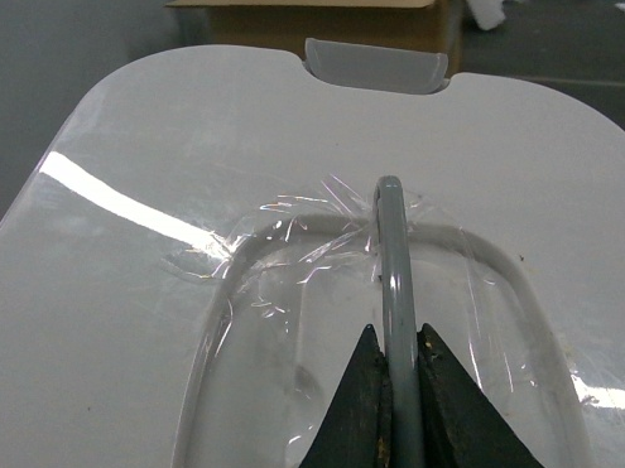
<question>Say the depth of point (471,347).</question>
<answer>Roughly 0.131m.</answer>
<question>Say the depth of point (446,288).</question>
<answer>Roughly 0.145m.</answer>
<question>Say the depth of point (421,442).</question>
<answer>Roughly 0.078m.</answer>
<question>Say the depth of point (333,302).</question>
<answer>Roughly 0.143m.</answer>
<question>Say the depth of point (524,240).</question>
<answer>Roughly 0.154m.</answer>
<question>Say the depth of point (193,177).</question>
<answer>Roughly 0.175m.</answer>
